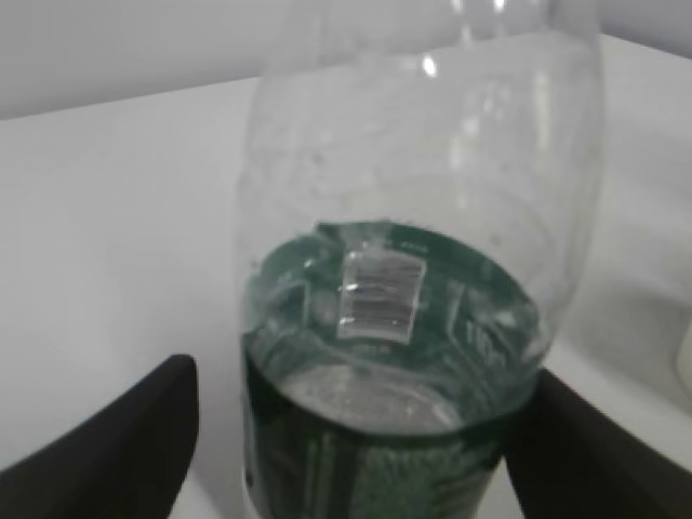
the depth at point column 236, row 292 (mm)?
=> 219 millimeters.
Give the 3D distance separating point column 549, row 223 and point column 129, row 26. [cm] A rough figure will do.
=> 31 centimeters.
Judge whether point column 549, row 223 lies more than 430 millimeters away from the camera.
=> Nope.
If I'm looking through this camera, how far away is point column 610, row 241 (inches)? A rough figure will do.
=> 11 inches.
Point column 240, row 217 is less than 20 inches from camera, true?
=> Yep.
